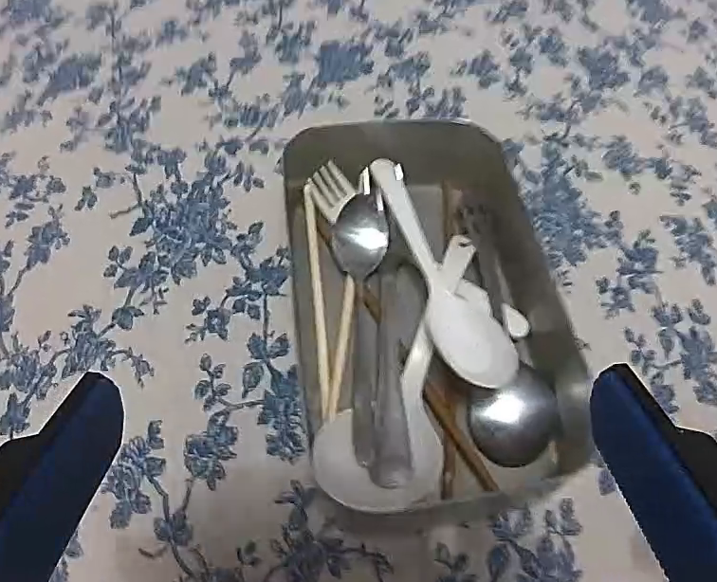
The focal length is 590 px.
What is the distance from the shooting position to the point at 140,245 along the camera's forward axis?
32.7 cm

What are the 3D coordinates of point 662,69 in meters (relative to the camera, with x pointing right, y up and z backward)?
(0.287, 0.198, -0.464)

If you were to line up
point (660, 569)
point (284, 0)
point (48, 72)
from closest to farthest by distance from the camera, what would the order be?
1. point (660, 569)
2. point (48, 72)
3. point (284, 0)

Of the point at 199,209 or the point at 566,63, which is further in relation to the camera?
the point at 566,63

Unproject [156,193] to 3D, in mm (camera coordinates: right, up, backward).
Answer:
(-129, 60, -353)

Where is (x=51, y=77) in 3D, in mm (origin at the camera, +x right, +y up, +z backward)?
(-261, 173, -420)

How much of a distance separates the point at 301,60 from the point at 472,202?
0.196 meters

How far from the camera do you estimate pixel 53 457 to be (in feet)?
0.291

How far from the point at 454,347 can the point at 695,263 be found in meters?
0.195

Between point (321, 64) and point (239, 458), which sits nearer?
point (239, 458)

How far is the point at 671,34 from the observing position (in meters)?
0.507

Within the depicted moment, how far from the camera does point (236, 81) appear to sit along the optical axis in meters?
0.421

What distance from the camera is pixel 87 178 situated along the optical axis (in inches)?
13.93

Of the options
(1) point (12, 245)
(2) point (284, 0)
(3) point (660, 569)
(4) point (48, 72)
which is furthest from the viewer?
(2) point (284, 0)

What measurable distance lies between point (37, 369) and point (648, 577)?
0.325m

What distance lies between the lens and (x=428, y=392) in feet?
0.924

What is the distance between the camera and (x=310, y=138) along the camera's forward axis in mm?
315

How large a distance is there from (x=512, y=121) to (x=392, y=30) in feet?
0.483

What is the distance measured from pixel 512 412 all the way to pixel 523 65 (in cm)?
30.7

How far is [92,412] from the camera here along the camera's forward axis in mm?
104

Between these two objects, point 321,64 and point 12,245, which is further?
point 321,64

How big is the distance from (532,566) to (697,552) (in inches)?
7.37

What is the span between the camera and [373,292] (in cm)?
31.5
